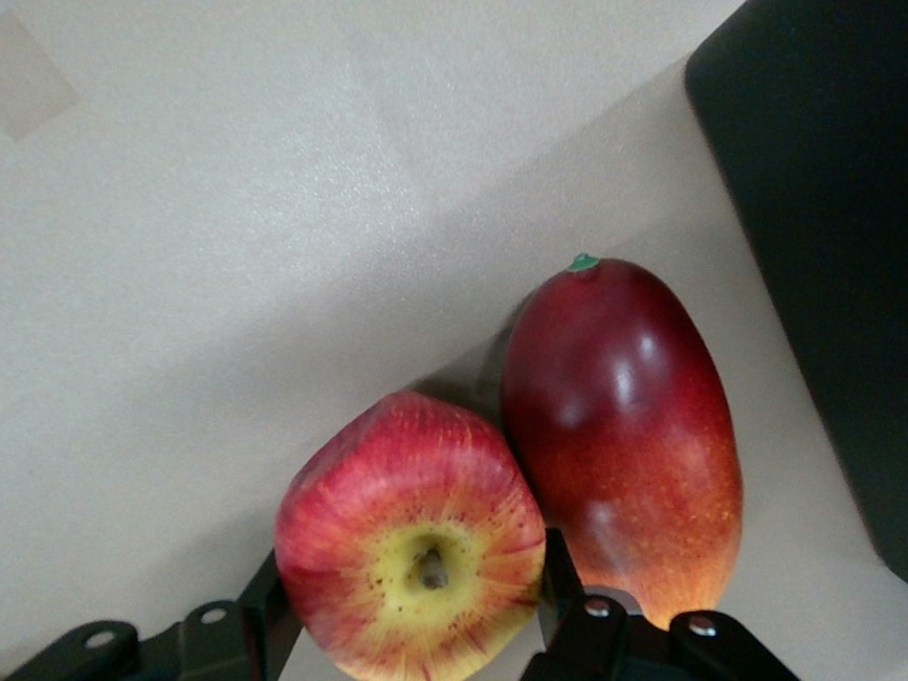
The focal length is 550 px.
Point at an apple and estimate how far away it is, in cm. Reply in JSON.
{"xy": [412, 528], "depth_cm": 12.8}
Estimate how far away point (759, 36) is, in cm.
14.2
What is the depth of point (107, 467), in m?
0.179
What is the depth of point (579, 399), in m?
0.140
